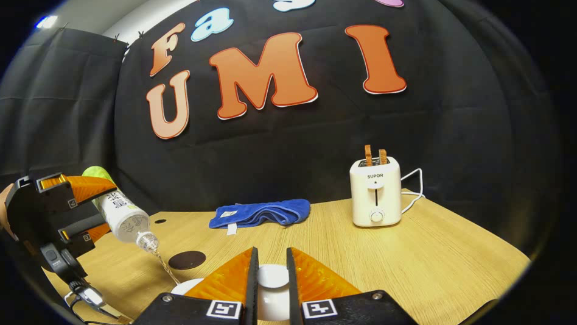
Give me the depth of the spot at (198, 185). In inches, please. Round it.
28 inches
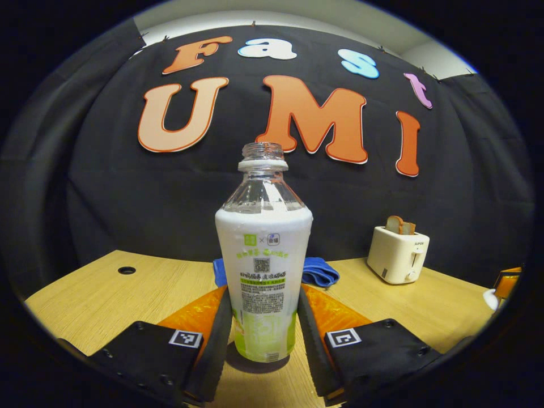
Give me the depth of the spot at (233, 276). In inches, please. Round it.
4 inches
